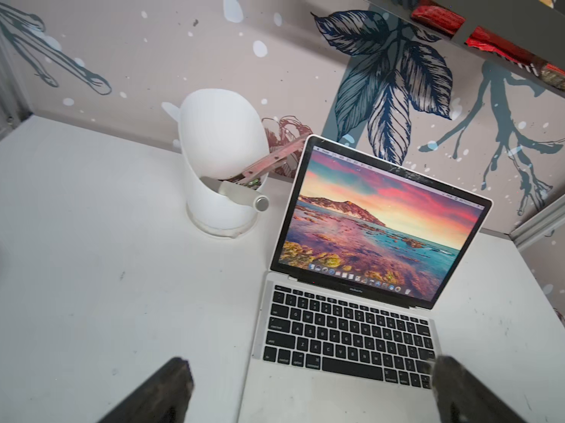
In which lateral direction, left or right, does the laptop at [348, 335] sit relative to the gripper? right
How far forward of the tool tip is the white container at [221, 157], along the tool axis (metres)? 0.327
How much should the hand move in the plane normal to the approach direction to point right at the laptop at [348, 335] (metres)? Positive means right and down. [0.052, 0.229]
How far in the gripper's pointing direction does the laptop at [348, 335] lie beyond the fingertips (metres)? 0.211
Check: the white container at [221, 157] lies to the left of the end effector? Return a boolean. true
